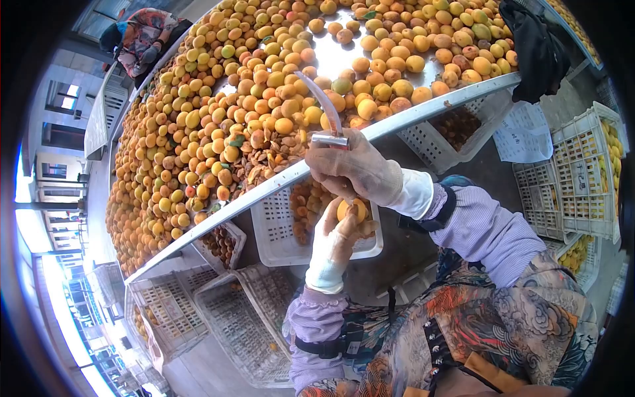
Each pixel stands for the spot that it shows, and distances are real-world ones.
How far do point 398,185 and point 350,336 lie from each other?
0.27 metres

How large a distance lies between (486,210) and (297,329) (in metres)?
0.34

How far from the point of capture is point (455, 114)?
61.0 cm

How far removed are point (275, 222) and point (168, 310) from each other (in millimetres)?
614

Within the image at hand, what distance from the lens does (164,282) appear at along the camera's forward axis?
632mm

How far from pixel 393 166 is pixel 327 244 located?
143mm

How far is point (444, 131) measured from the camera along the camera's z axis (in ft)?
1.98

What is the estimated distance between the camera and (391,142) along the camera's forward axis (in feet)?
2.47

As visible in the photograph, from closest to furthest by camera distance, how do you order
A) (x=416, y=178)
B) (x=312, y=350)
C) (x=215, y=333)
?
(x=416, y=178), (x=312, y=350), (x=215, y=333)

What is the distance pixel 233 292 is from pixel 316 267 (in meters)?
0.82

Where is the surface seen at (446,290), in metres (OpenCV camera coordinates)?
(0.226, 0.163, 0.306)

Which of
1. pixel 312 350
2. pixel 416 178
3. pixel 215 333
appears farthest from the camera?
pixel 215 333

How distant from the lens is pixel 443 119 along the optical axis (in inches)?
24.00

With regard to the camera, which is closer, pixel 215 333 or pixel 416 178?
pixel 416 178

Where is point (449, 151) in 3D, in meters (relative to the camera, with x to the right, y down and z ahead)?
(0.323, -0.137, 0.449)

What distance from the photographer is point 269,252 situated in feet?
1.97

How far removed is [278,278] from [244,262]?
24.7 centimetres

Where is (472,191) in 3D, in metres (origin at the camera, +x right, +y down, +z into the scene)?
(0.203, -0.017, 0.227)

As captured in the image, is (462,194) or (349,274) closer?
(462,194)

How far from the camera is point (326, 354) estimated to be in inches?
10.76

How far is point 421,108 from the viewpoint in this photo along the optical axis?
0.961ft

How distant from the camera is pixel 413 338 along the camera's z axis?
9.80 inches
